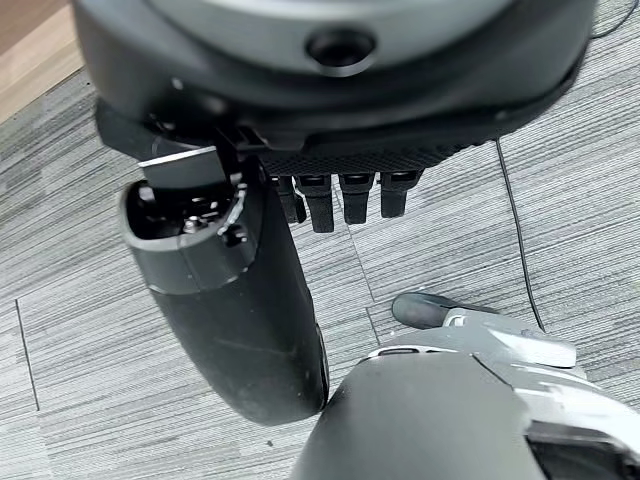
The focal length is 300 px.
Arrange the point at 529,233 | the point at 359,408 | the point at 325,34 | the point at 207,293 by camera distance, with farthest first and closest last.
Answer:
the point at 529,233 > the point at 359,408 > the point at 207,293 > the point at 325,34

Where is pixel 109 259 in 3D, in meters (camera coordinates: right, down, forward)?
(-0.541, 0.023, 0.779)

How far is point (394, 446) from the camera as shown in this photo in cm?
8.5

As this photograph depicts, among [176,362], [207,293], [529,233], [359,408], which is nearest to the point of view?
[207,293]

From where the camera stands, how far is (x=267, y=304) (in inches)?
2.73

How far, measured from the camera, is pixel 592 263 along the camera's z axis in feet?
1.714

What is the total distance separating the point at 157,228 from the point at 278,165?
0.098ft

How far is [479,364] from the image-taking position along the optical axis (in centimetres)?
13.1

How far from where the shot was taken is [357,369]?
136 millimetres

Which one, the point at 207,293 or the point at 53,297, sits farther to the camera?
the point at 53,297

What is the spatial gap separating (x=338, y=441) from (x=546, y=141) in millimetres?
638

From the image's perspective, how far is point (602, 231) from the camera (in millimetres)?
517

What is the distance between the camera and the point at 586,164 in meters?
0.519

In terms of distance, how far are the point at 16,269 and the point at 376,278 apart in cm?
102.1

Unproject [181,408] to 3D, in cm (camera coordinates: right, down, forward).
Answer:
(-33.3, 38.1, 73.0)

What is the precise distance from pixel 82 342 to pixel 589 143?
3.973 feet

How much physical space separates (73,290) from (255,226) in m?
0.998

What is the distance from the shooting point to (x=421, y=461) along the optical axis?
0.256ft

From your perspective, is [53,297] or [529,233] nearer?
[529,233]

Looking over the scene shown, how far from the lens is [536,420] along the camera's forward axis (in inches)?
3.67

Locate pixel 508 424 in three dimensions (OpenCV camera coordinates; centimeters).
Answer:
(5.7, 5.2, 9.1)

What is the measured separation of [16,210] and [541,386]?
1223mm

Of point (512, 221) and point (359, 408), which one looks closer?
point (359, 408)
